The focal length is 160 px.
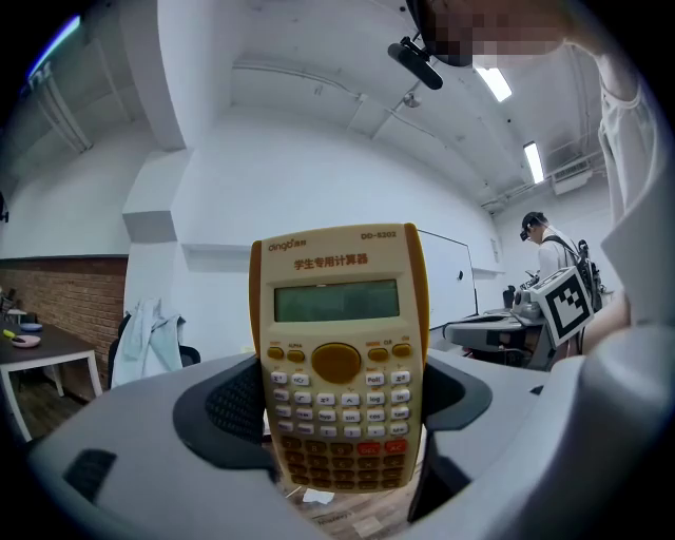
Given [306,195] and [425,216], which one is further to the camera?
[425,216]

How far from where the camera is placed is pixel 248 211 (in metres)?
1.004

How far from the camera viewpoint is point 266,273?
72 millimetres

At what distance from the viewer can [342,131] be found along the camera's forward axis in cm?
159.3

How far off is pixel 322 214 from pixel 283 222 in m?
0.316

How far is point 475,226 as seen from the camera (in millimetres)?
2482

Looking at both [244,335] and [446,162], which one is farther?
[446,162]

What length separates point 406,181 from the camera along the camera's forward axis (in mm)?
1804

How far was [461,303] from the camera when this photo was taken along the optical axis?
1.488 meters

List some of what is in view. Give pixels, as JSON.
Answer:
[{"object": "calculator", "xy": [339, 359]}]

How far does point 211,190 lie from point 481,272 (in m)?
3.845

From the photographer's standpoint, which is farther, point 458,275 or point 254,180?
point 458,275

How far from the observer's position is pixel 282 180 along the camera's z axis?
1.155 metres

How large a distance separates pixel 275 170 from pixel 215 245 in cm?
77.3

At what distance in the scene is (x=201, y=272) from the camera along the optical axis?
0.935 meters

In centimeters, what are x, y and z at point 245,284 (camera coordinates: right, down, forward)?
(-66.7, 11.2, 104.5)

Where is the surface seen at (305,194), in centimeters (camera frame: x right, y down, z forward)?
(-26.7, -60.2, 121.0)

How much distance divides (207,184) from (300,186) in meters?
0.733
